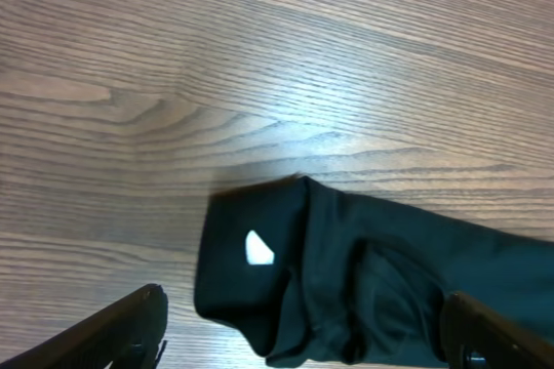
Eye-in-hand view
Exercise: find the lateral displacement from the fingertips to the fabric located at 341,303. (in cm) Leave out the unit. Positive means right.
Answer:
3.2
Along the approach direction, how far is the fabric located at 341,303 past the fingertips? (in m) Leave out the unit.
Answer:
0.161
